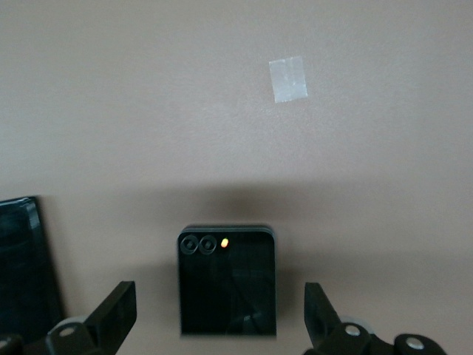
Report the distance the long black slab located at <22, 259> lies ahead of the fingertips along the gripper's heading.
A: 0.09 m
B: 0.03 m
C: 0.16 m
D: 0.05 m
D
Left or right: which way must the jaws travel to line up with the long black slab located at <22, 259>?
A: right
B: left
B
